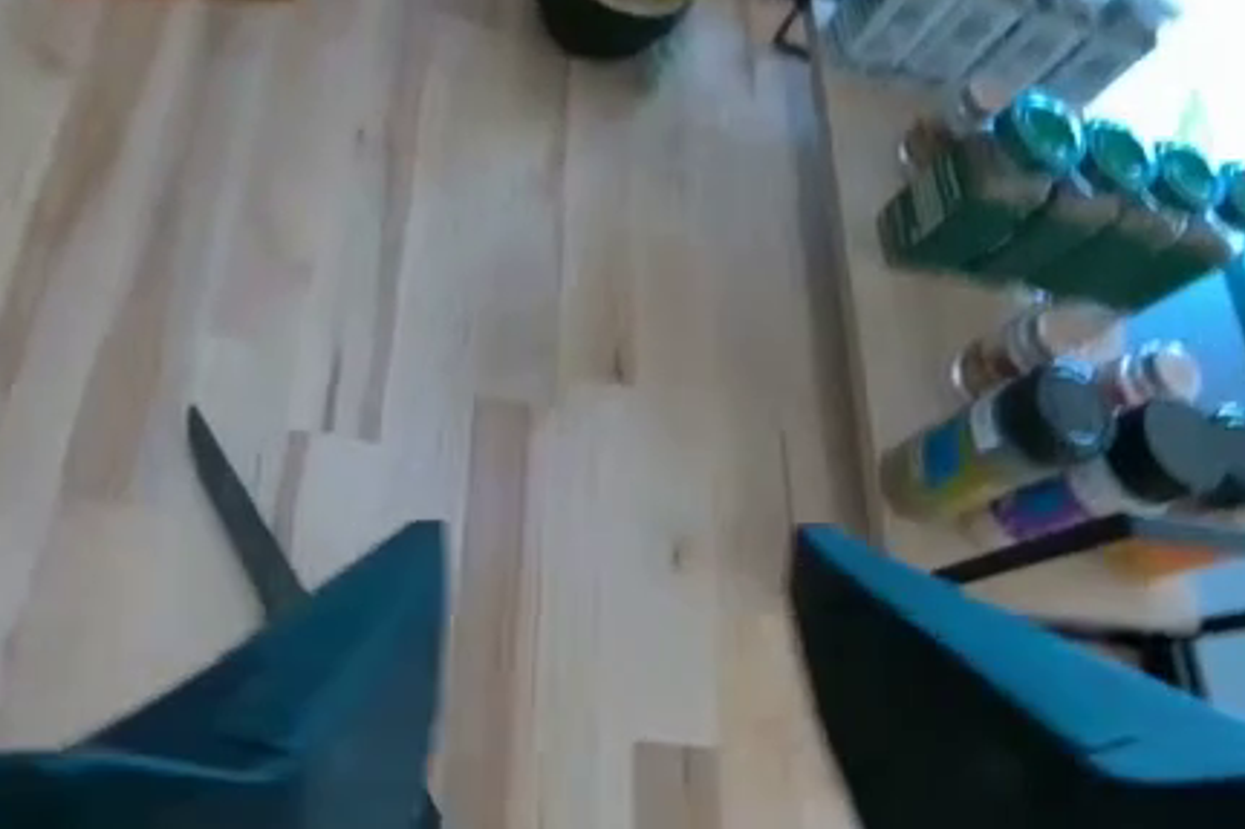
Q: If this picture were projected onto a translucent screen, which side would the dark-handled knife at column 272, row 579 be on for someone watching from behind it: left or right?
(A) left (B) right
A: B
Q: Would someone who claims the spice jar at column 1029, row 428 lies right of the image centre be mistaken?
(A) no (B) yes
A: A
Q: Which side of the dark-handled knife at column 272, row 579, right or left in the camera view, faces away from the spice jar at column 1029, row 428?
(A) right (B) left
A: B
